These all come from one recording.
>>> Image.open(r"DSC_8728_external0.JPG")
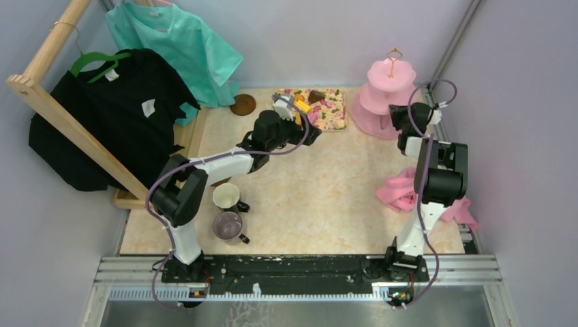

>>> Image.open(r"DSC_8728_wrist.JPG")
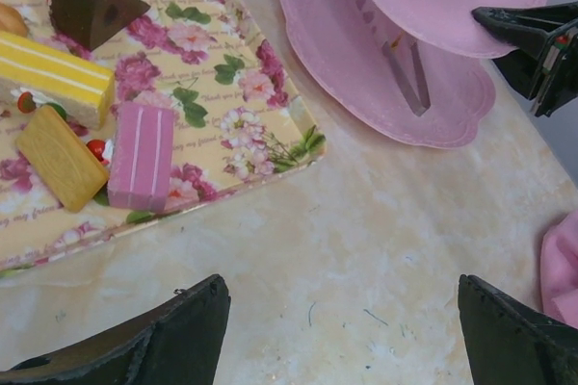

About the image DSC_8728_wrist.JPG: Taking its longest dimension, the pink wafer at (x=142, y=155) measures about 69 mm.
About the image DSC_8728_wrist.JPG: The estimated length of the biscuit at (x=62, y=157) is 56 mm.
